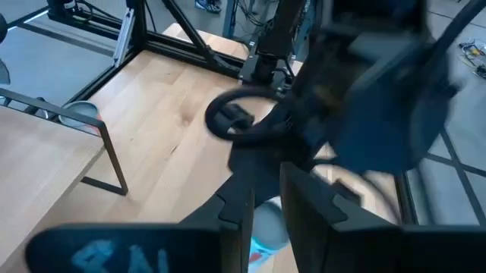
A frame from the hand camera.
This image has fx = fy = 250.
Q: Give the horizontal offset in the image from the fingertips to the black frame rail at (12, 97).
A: 29.0 cm to the left
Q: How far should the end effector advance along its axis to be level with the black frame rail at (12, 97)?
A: 19.6 cm
